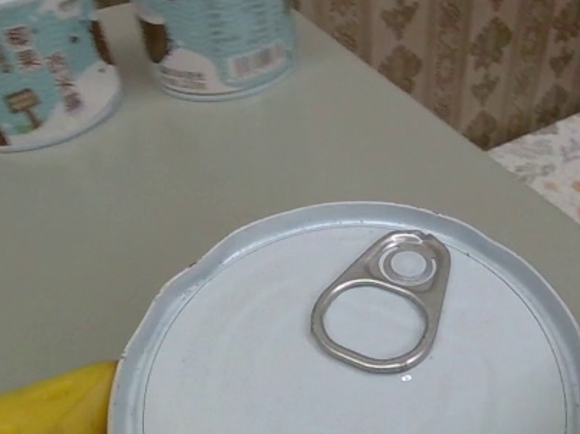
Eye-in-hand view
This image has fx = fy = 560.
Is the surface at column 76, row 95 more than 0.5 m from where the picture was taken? nope
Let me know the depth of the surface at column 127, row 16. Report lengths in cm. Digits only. 34.1
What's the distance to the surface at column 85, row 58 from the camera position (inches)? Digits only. 9.6
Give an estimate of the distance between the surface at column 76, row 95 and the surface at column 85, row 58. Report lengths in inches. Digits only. 0.6
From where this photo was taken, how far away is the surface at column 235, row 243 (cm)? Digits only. 11.0
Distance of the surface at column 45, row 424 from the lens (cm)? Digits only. 7.6
